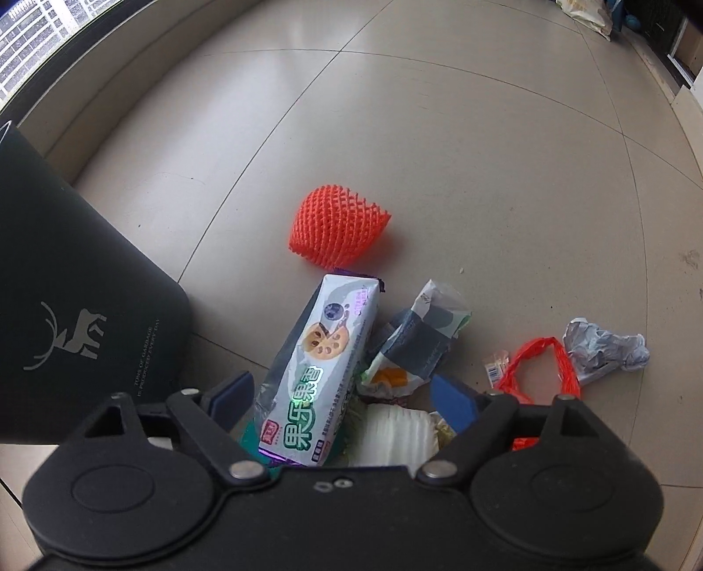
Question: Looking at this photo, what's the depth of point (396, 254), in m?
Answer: 0.333 metres

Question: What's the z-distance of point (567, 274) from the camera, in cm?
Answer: 30.2 centimetres

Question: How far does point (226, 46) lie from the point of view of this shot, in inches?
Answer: 23.0 inches

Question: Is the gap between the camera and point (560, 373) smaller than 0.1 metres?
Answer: no

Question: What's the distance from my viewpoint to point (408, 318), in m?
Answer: 0.255 metres

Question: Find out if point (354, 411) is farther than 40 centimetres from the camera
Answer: no

